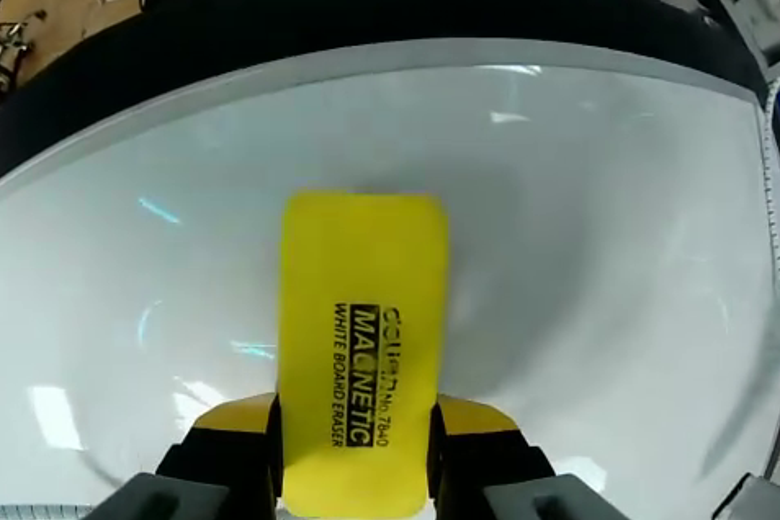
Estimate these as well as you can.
gripper opening for the yellow eraser at (363, 257) (cm) = 4.3
the yellow eraser at (363, 257) depth (from camera) (cm) = 9.0
